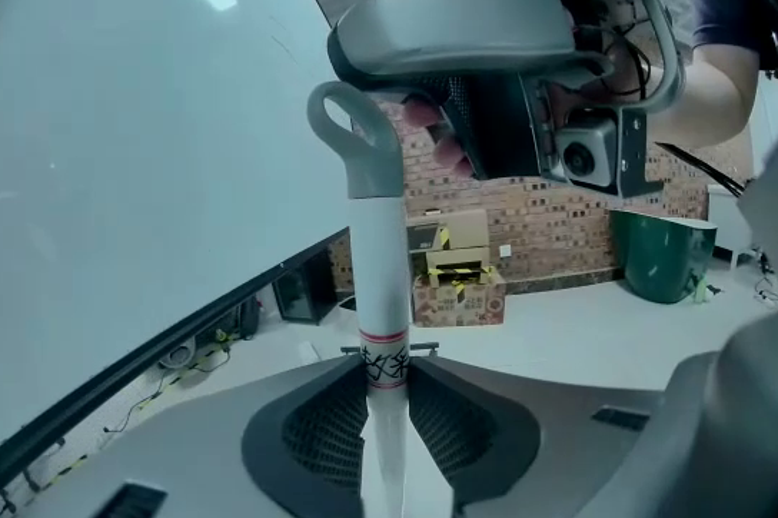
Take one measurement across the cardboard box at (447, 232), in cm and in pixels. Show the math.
True size ≈ 23.3 cm
Edges: (445, 213), (450, 248)
Apparent size = √((450 - 445)² + (248 - 213)²) = 35 px
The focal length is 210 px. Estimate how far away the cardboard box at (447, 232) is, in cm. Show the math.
Distance = focal length · true size / apparent size = 210 · 23.3 / 35 = 139.8 cm
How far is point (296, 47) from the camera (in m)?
0.409
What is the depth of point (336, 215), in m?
0.607
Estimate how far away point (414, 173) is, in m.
1.649
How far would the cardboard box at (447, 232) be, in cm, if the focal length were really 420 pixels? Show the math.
Distance = focal length · true size / apparent size = 420 · 23.3 / 35 = 279.6 cm
